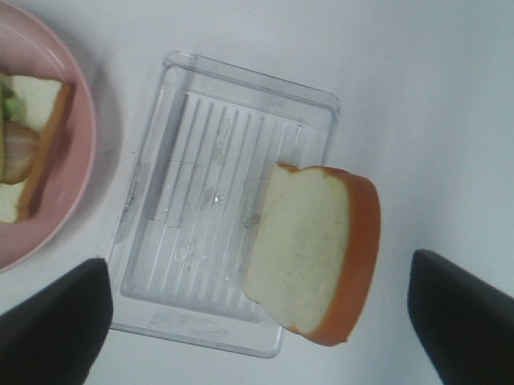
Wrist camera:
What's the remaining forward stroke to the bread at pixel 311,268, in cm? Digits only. 9.5
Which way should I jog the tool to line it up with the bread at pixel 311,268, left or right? right
